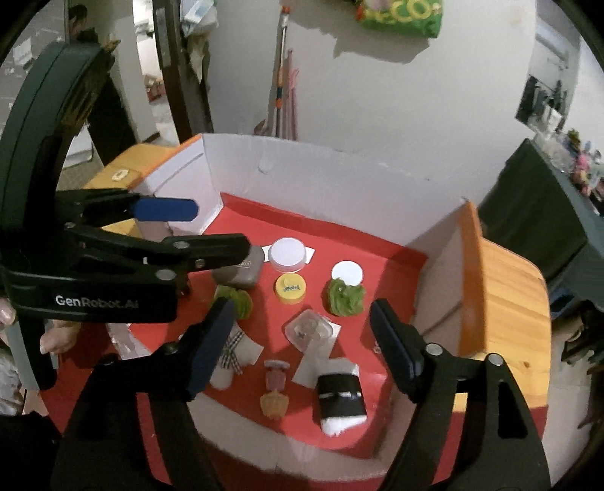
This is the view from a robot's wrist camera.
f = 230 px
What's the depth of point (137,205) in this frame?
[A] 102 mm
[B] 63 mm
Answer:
[A]
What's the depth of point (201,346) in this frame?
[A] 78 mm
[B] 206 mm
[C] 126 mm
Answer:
[A]
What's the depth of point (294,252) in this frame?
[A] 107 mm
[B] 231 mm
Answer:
[B]
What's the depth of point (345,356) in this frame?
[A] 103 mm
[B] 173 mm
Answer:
[B]
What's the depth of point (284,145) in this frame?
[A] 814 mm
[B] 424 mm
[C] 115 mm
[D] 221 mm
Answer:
[D]
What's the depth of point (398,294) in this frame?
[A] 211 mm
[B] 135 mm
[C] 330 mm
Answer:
[A]
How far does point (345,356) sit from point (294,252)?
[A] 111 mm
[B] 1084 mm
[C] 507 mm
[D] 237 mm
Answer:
[A]
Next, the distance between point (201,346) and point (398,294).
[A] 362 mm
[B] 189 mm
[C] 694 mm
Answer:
[B]
